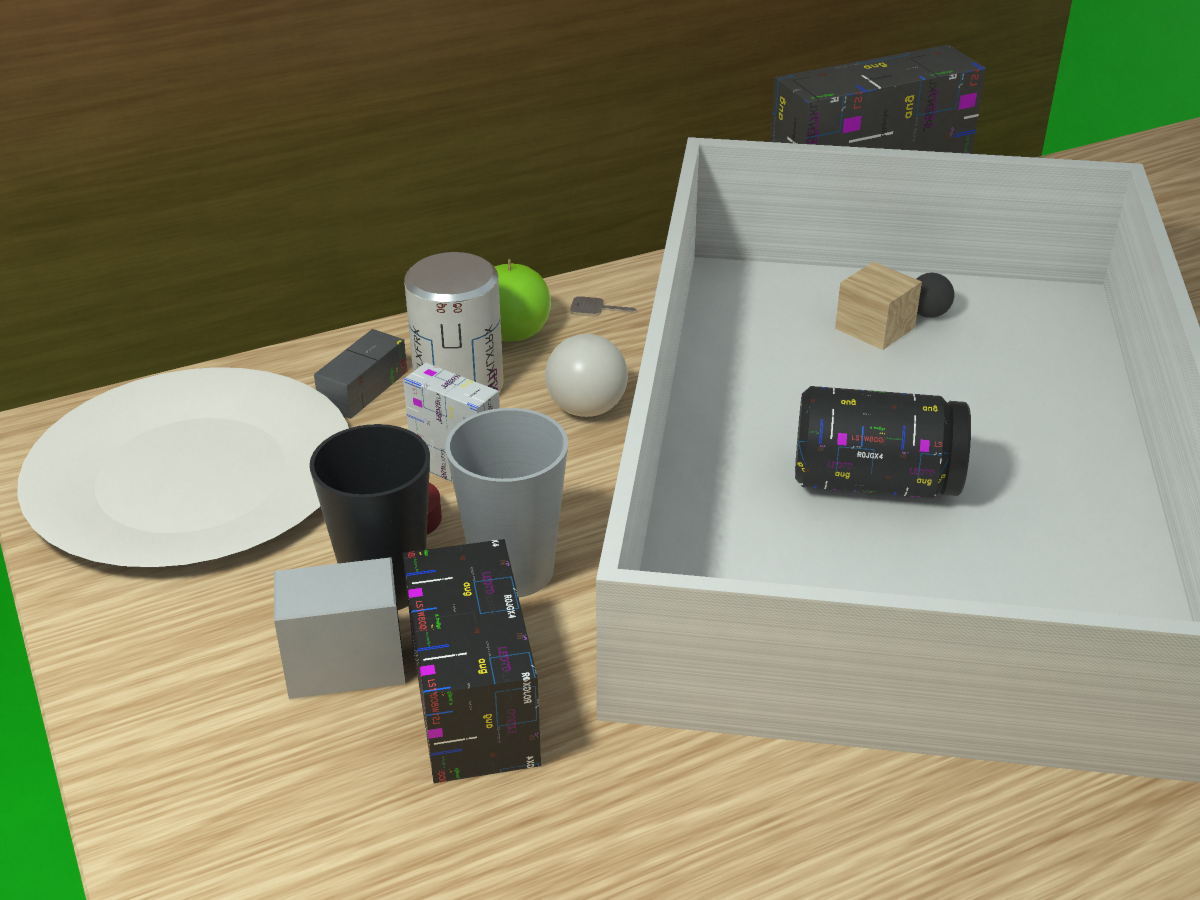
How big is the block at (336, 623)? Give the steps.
Physical size ≈ 8.3 cm
Edge pixels: (330, 565), (344, 691)
Apparent size = √((344 − 330)² + (691 − 565)²) = 127 px
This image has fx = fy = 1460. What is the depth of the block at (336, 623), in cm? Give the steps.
Depth = focal length × physical size / apparent size = 1460 × 8.3 / 127 = 95.4 cm
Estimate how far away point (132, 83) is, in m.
1.40
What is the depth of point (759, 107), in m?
1.74
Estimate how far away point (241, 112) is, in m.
1.46
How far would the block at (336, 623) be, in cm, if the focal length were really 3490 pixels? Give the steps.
Depth = focal length × physical size / apparent size = 3490 × 8.3 / 127 = 228.1 cm
